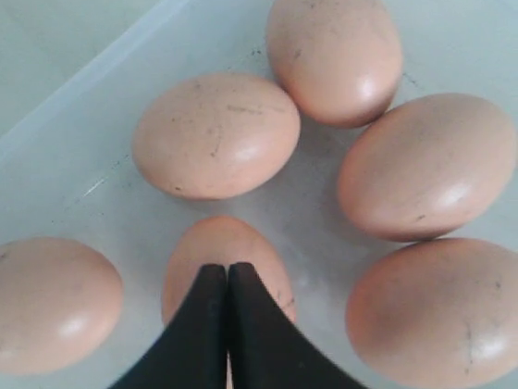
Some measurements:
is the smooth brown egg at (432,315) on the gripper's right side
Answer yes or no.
yes
